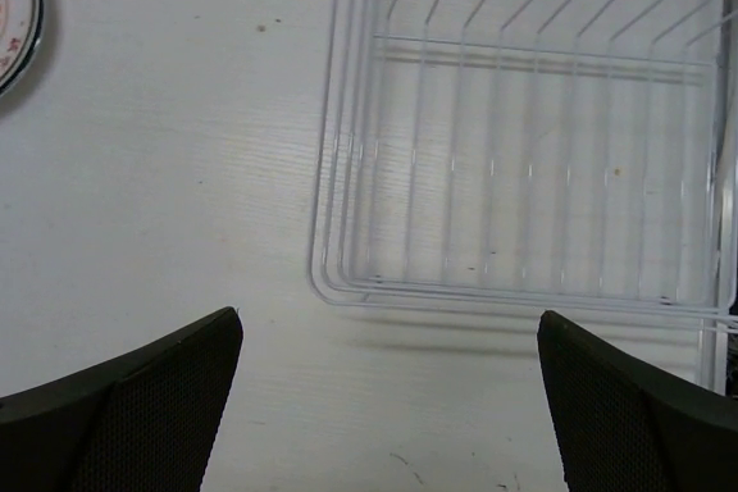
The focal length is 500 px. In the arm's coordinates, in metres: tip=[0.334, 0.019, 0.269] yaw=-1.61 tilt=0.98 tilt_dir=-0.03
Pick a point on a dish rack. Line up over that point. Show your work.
Dish rack: at (533, 109)
Spot straight below the gripper: (406, 315)
Error right in the image ≈ 0.104 m
Error up in the image ≈ 0.172 m
Image right, in the arm's axes = (cos(yaw), sin(yaw)) = (cos(-1.61), sin(-1.61)) = (-0.039, -0.999)
Image up, in the arm's axes = (-sin(yaw), cos(yaw)) = (0.999, -0.039)
Move = error right × image right + error up × image up = 0.104 × (-0.039, -0.999) + 0.172 × (0.999, -0.039) = (0.168, -0.111) m
Goal = tip + move = (0.334, 0.019) + (0.168, -0.111) = (0.502, -0.092) m
Length of the move = √(0.168² + (-0.111)²) = 0.201 m
Already lined up (within 0.02 m)? 0.201 ≥ 0.02, so no
